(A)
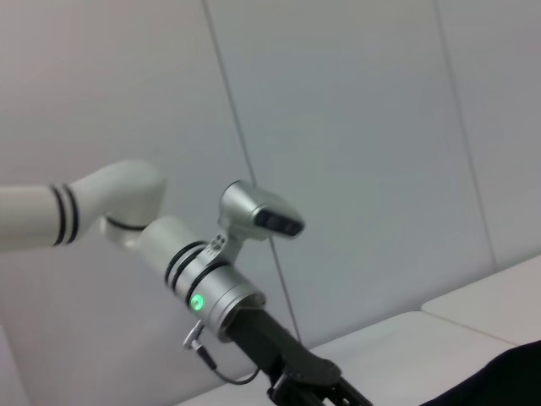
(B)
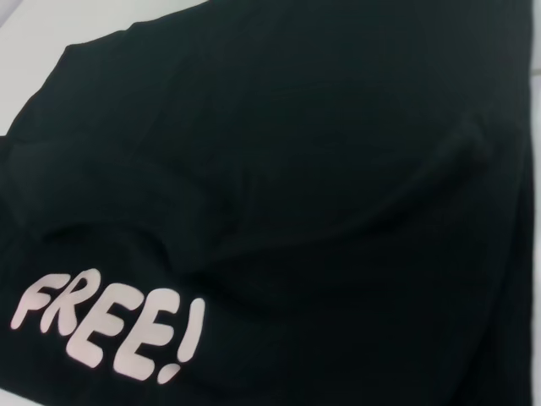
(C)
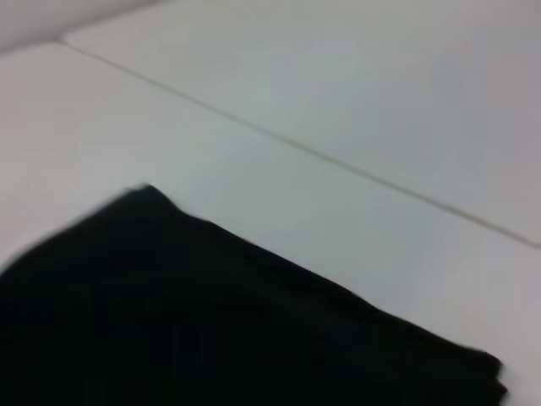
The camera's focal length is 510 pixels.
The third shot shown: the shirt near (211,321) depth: 27.5 centimeters
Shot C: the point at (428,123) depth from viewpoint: 44.3 centimeters
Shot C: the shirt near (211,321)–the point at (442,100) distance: 31.5 centimeters
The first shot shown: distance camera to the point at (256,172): 78.5 centimeters
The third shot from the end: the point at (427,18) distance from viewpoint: 84.8 centimeters
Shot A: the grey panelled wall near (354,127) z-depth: 82.4 centimeters
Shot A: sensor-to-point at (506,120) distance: 89.8 centimeters
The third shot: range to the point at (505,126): 43.2 centimeters
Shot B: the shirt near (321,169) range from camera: 32.4 centimeters
